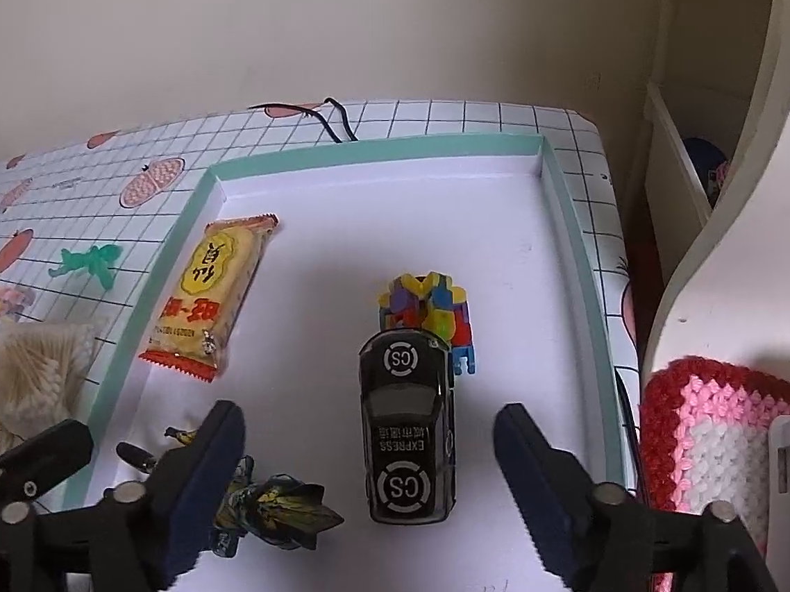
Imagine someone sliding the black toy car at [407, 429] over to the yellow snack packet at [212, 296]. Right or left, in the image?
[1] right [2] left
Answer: [2] left
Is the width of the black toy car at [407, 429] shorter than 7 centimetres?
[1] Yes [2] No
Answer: [1] Yes
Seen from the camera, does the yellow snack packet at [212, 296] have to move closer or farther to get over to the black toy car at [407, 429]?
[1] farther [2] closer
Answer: [2] closer
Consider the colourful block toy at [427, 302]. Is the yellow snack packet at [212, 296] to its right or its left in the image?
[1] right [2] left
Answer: [2] left
